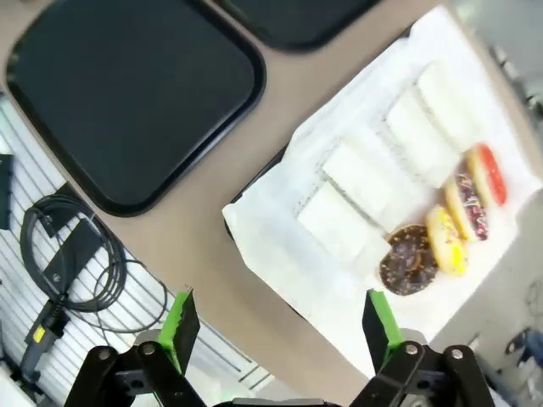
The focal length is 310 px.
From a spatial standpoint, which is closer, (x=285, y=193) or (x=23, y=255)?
(x=285, y=193)

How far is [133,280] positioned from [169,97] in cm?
31.7

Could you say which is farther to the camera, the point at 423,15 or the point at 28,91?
the point at 423,15

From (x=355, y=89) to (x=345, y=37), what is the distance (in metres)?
0.083

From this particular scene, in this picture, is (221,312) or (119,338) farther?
(119,338)

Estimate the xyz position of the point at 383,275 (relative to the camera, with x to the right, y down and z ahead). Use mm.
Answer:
(131, 80, 351)

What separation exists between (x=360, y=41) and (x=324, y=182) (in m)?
0.196

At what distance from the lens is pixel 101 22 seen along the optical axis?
29.7 cm

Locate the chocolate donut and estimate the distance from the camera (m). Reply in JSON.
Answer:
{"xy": [409, 259], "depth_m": 0.354}

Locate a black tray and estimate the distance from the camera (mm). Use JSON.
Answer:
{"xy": [136, 93], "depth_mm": 320}

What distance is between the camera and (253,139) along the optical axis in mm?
346

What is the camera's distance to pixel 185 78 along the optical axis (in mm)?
325

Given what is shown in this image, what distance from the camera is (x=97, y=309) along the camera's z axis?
47.5cm

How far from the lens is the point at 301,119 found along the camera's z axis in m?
0.349

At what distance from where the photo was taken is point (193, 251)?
358mm

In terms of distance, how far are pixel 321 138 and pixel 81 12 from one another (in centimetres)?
36.1

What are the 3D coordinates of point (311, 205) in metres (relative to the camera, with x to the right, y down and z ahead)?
(0.039, -0.005, 0.330)

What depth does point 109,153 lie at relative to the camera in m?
0.325

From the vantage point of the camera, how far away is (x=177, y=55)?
0.320 metres
